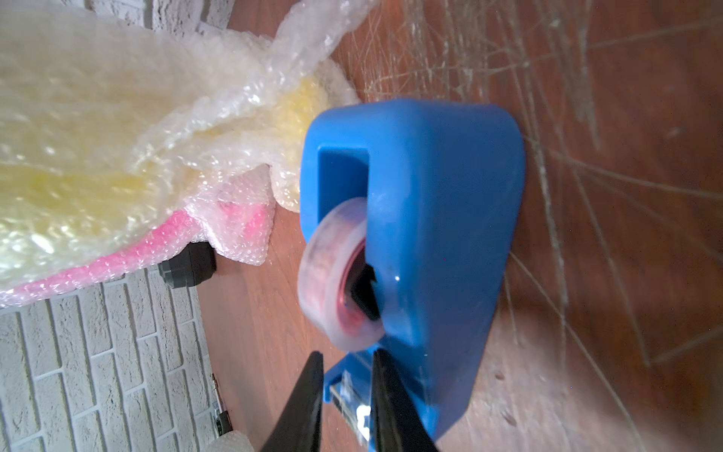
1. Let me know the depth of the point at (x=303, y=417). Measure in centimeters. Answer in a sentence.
In this image, the depth of the point at (x=303, y=417) is roughly 6.5 centimeters.
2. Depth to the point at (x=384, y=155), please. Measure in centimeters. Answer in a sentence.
In this image, the depth of the point at (x=384, y=155) is roughly 6.0 centimeters.
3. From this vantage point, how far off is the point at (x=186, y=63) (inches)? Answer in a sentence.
The range from the camera to the point at (x=186, y=63) is 5.3 inches.
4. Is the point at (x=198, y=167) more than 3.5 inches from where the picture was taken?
yes
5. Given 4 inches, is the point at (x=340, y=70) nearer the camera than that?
no
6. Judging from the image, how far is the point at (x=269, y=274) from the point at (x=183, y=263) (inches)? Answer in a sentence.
The distance of the point at (x=269, y=274) from the point at (x=183, y=263) is about 10.1 inches.
